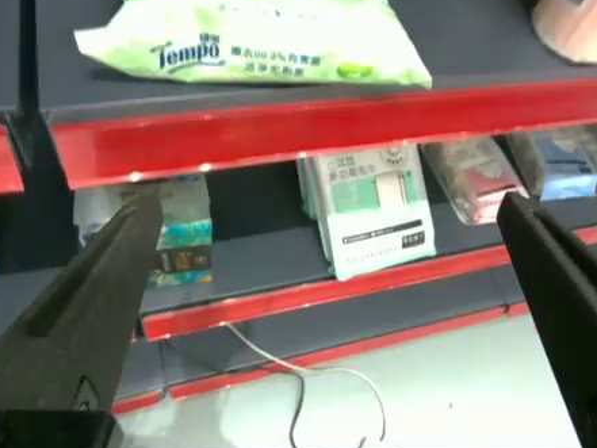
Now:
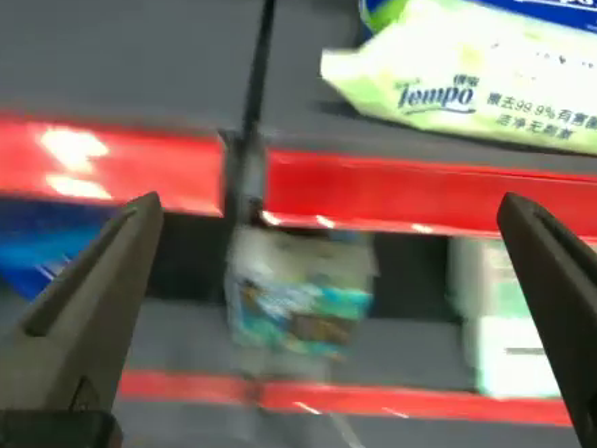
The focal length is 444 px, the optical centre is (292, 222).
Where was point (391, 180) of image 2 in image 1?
[171, 132]
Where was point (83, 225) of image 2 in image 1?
out of view
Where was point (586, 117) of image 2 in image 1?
[309, 57]
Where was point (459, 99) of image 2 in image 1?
[210, 54]
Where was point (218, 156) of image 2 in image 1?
[4, 139]
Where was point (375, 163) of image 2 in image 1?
[152, 120]
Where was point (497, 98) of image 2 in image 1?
[238, 50]
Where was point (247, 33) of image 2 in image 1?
[7, 4]
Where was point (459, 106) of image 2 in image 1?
[212, 59]
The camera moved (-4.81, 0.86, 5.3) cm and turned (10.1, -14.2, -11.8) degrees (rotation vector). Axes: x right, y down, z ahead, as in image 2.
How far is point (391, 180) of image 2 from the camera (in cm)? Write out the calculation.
In image 1: (171, 132)
Lens distortion: small
Corrected for the turn = (171, 132) rotated by (-10.1, 14.2, 11.8) degrees = (297, 202)
Disparity in x = 297 - 391 = -94 px
Pixels from centre = 297 - 292 = 5 px
Depth = (focal length * move right - pixels from centre * move ahead) / disparity = (444 * (-4.81) - 5 * 5.3) / (-94) = (-2135.64 - 26.5) / (-94) = -2162.14 / (-94) = 23.0 cm
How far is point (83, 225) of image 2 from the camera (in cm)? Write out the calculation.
In image 1: out of view, so can't triangulate
Depth ≈ 50.3 cm
